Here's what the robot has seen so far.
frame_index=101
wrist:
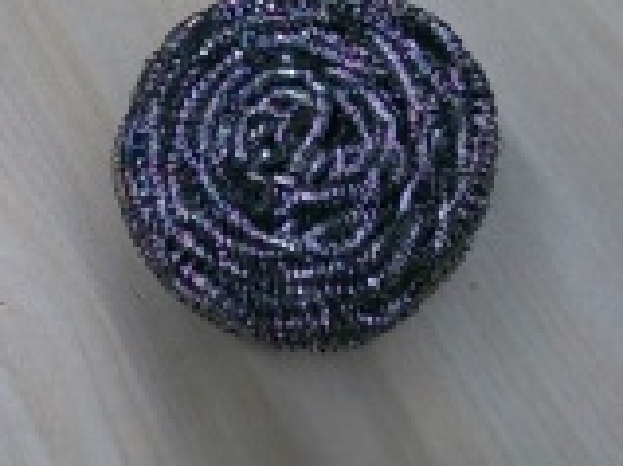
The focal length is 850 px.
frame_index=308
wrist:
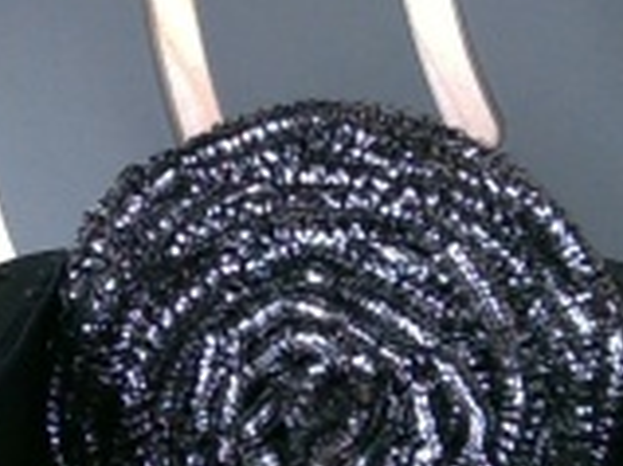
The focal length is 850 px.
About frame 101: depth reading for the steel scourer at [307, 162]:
5in
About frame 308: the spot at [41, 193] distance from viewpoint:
5in
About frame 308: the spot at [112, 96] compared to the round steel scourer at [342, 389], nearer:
the round steel scourer at [342, 389]
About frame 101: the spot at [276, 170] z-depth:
5in
